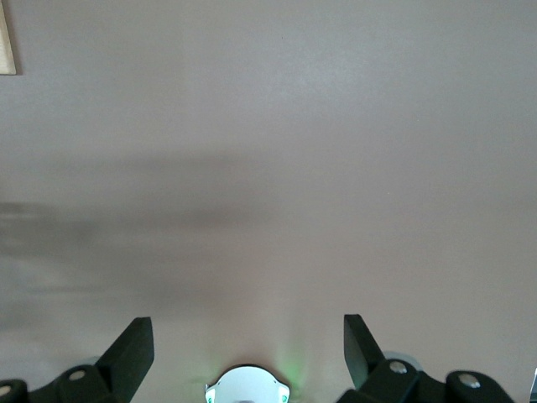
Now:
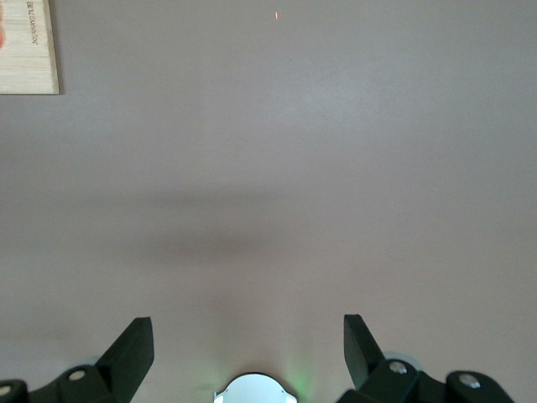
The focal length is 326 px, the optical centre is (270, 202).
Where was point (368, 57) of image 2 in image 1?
[368, 36]
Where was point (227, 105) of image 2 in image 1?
[213, 88]
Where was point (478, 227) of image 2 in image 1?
[474, 217]
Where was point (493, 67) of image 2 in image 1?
[499, 48]
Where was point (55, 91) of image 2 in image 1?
[11, 70]
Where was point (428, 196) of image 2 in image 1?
[425, 186]
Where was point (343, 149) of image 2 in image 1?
[339, 136]
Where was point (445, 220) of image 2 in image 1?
[441, 210]
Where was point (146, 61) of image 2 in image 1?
[118, 37]
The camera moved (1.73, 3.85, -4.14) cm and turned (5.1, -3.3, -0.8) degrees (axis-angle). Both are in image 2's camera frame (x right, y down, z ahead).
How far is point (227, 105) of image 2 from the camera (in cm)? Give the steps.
In image 1: (213, 88)
Lens distortion: small
Without the rotation = (213, 88) rotated by (-5.1, 3.3, 0.8) degrees = (235, 120)
Parallax in y = 120 - 105 = 15 px
Pixels from centre = 120 - 202 = -82 px
Depth = (focal length * move down - pixels from centre * move ahead) / parallax = (326 * 3.85 - (-82) * (-4.14)) / 15 = (1255.1 - 339.48) / 15 = 915.62 / 15 = 61.0 cm
